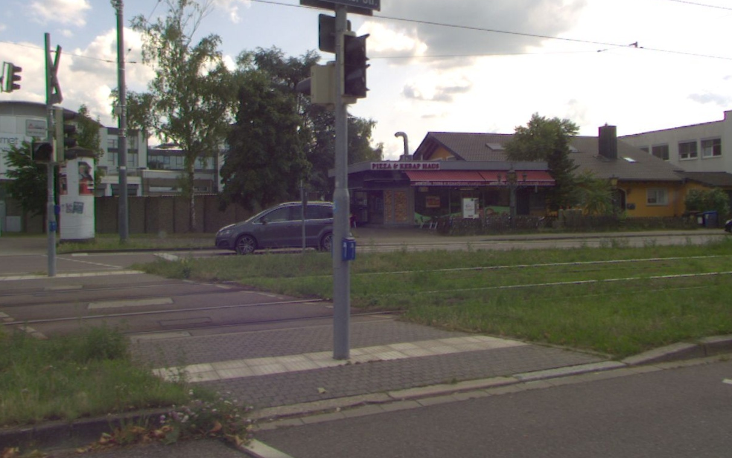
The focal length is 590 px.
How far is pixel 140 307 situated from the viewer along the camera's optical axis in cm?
894

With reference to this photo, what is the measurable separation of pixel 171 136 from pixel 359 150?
32868mm

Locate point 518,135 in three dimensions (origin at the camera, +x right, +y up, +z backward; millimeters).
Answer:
(10566, 6246, -41241)

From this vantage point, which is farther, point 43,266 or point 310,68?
point 43,266

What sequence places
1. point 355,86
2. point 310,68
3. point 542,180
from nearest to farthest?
1. point 355,86
2. point 310,68
3. point 542,180

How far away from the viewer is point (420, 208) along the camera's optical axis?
1791 inches

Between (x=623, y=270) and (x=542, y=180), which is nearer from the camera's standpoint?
(x=623, y=270)

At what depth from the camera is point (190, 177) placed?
111 ft

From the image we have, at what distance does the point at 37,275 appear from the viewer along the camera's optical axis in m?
12.9

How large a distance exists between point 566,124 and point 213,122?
23256mm

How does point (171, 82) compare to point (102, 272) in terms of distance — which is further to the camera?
point (171, 82)

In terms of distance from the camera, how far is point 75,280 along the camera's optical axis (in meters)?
12.2

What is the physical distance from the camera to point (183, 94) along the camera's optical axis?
3390 cm

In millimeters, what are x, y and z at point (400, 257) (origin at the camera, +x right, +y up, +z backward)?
(853, -683, -14942)

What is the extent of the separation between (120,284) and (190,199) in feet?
75.6

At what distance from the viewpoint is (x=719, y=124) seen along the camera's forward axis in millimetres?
53295

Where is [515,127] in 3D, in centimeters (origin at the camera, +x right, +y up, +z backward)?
(1024, 674, -4099)

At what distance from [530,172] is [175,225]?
2256 cm

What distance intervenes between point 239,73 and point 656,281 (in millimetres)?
26184

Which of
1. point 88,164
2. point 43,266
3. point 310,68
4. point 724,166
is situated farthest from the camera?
point 724,166

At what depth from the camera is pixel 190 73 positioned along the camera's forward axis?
104ft

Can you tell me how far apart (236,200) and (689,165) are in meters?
45.1

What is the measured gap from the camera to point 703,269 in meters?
13.5
